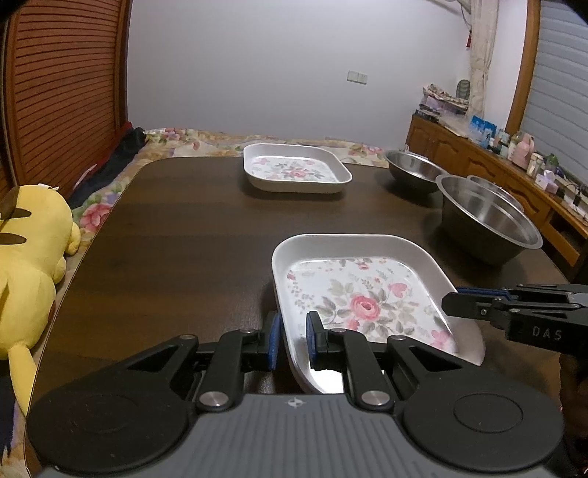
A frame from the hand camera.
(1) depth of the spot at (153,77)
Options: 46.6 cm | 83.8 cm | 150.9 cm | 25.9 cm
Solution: 150.9 cm
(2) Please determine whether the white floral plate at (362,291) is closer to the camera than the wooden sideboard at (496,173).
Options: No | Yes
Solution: Yes
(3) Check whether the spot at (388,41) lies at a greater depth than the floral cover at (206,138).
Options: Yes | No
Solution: Yes
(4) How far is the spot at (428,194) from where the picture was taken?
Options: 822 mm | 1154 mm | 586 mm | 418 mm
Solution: 418 mm
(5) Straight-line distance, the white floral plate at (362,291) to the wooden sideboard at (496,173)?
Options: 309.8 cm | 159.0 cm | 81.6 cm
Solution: 159.0 cm
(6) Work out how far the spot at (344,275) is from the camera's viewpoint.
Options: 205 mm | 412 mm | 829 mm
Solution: 205 mm
